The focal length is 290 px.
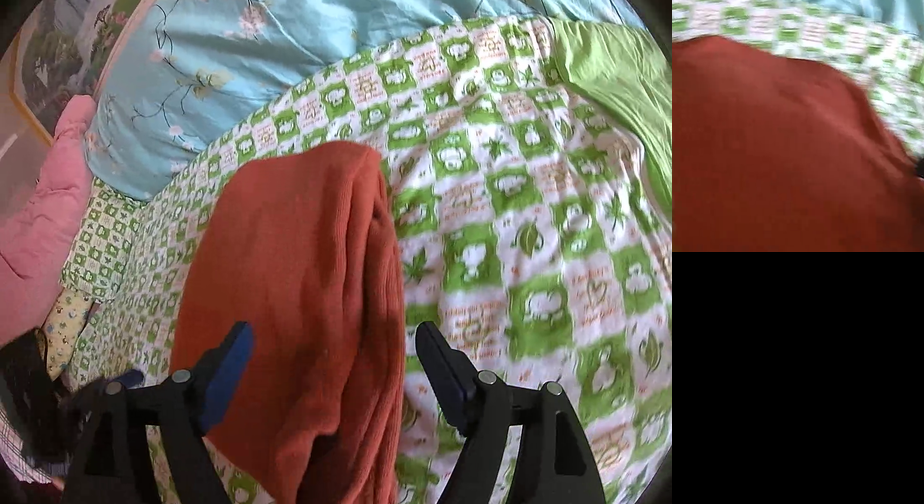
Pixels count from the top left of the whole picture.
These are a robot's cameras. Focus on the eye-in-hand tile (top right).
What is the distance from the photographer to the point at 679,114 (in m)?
0.222

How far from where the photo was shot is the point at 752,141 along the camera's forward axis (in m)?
0.217

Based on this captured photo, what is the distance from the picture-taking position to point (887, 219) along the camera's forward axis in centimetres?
21.2

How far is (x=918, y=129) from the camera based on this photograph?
1.295ft

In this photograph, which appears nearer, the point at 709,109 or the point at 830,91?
the point at 709,109

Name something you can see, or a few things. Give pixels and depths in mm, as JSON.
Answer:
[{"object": "folded rust-orange knit garment", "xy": [794, 194], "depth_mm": 198}]

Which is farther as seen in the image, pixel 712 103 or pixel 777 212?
pixel 712 103

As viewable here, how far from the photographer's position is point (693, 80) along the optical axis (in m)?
0.249

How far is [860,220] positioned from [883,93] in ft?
0.858

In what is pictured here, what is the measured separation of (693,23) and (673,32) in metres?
0.029

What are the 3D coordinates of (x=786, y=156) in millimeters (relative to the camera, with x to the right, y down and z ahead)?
(-9, 23, 217)

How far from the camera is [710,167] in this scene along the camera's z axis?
19.4 cm

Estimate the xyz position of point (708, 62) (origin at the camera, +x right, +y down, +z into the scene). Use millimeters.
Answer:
(-86, -65, 270)

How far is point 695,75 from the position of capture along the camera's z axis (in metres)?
0.254

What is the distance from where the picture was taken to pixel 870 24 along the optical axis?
470 millimetres

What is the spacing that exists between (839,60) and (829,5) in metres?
0.098

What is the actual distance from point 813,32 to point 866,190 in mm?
273
